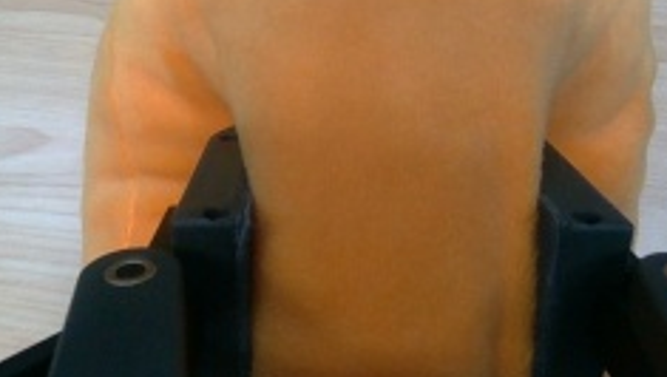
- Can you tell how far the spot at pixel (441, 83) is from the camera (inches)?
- 3.1 inches
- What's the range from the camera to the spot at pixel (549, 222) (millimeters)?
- 82 millimeters
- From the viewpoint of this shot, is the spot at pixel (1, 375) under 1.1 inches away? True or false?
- false
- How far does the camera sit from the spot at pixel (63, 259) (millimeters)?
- 183 millimeters
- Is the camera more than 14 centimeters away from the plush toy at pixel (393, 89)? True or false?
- false
